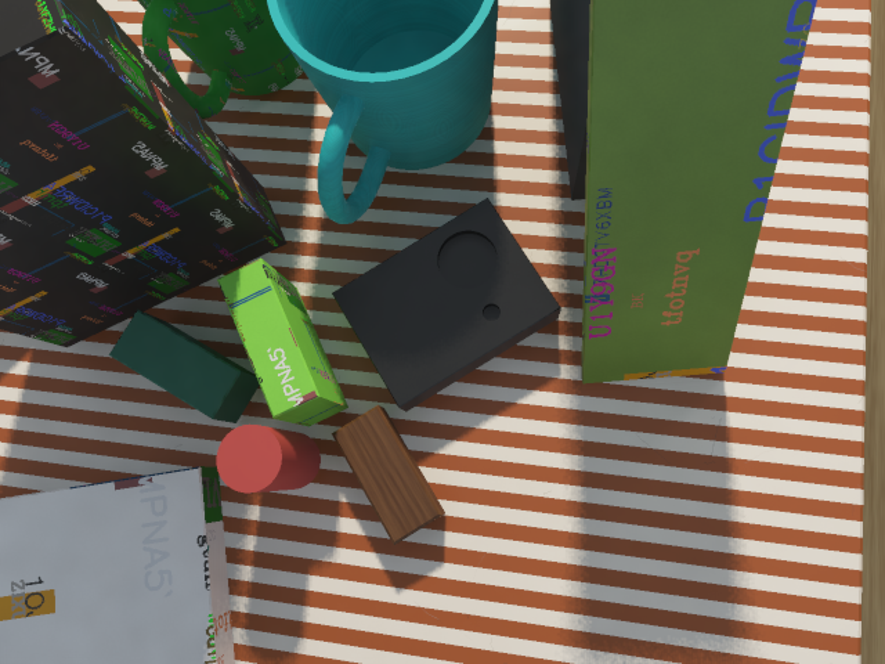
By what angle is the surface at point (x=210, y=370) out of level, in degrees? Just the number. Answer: 0
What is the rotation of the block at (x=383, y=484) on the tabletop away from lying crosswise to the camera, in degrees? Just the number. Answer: 59
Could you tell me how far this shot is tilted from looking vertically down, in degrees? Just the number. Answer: 13
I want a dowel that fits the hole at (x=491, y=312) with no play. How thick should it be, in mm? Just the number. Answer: 8
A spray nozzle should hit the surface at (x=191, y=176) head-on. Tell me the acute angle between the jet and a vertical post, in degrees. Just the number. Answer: 90
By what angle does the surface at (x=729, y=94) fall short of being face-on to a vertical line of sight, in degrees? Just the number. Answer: 57
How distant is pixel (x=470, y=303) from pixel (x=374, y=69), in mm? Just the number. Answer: 136
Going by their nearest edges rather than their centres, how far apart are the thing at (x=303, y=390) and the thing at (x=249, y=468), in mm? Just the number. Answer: 4
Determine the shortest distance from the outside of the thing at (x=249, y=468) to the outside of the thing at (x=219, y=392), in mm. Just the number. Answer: 20
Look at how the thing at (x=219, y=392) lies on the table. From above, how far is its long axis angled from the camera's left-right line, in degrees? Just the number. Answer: 30
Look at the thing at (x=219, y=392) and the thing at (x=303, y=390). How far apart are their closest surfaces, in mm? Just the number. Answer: 11
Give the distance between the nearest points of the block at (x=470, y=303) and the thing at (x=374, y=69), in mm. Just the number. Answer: 22
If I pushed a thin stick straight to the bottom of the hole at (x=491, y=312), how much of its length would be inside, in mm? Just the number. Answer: 5
